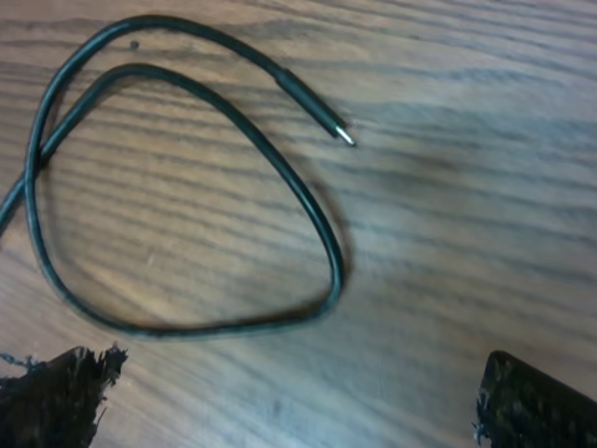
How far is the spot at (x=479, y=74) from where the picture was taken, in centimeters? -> 12.9 centimeters
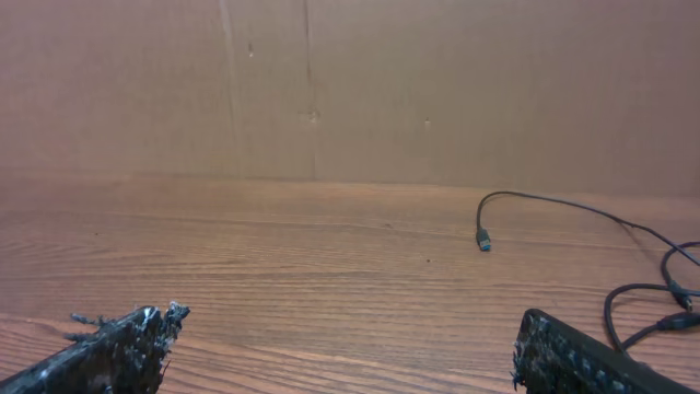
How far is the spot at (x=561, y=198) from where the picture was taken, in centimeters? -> 56.2 centimeters
